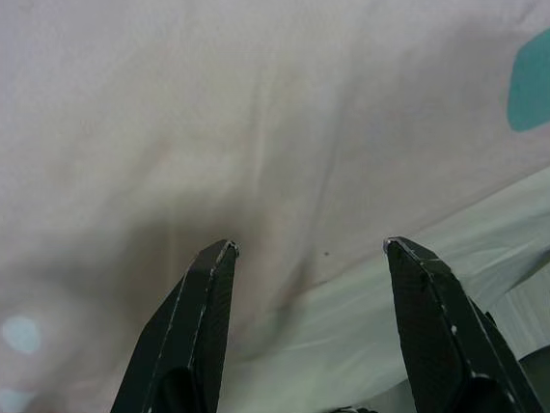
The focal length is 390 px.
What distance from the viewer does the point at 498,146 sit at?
0.18 meters

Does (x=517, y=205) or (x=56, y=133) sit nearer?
(x=56, y=133)

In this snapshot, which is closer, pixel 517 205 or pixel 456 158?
pixel 456 158

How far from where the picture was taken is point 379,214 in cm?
18.0

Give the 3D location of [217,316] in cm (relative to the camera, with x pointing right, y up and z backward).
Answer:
(-1.3, -2.5, -8.7)

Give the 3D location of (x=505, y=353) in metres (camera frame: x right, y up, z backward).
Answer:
(0.042, -0.027, -0.069)

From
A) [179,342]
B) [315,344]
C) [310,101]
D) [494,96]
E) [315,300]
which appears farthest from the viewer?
[315,344]

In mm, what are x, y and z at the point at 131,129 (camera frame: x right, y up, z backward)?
(-43, 23, -119)

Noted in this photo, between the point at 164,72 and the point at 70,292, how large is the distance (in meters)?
0.08

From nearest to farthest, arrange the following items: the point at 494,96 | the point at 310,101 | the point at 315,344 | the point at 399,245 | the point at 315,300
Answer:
the point at 399,245 < the point at 310,101 < the point at 494,96 < the point at 315,300 < the point at 315,344

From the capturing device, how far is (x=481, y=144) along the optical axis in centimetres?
17.2

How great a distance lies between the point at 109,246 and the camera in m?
0.13

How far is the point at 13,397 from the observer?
0.442ft

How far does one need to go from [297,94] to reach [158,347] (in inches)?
3.51

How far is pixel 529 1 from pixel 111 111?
0.16m

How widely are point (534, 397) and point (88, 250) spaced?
4.79 inches

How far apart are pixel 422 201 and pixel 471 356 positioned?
0.416ft

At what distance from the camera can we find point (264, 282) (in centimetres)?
16.6

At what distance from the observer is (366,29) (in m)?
0.13

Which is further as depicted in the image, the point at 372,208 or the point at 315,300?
the point at 315,300

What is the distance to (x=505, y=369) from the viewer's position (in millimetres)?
66

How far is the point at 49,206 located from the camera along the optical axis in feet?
0.38

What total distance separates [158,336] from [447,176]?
15.1 centimetres
